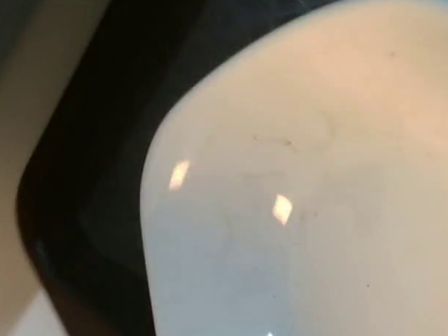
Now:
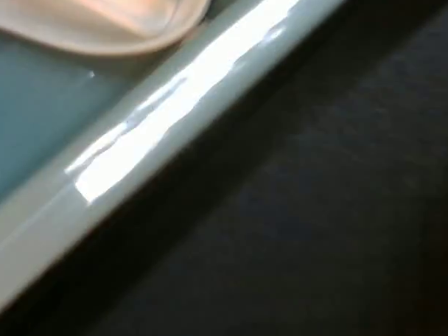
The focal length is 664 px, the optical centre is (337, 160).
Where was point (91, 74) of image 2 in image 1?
out of view
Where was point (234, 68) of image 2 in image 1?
out of view
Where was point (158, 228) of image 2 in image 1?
out of view
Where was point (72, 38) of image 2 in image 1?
out of view
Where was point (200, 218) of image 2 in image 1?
out of view
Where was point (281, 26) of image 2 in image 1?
out of view
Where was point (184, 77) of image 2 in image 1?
out of view
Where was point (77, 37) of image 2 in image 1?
out of view
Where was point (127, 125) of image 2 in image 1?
out of view
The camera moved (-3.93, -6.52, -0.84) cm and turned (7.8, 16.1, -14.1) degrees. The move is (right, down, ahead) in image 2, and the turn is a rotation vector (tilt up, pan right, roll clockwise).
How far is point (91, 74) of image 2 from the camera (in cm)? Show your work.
In image 1: out of view, so can't triangulate
Estimated depth: about 20.7 cm
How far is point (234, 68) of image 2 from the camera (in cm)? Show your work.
In image 1: out of view, so can't triangulate
Estimated depth: about 13.4 cm
